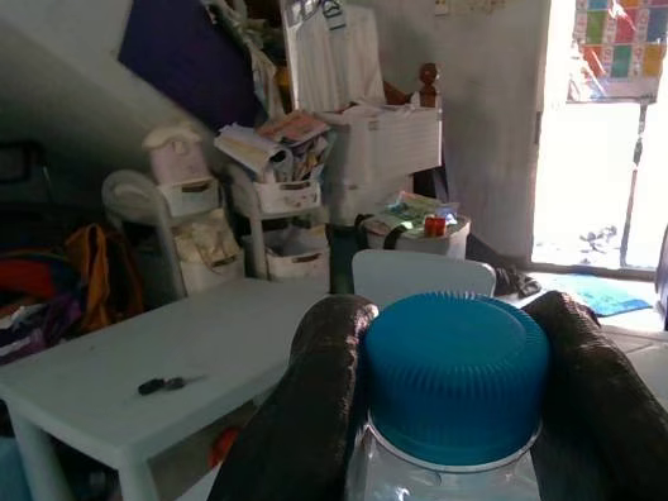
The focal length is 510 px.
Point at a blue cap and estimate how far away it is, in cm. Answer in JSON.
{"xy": [457, 361], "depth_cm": 7.3}
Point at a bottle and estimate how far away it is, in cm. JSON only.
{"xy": [476, 405], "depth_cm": 7.1}
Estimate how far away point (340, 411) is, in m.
0.063
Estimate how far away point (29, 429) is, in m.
1.041
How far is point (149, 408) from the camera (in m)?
0.905
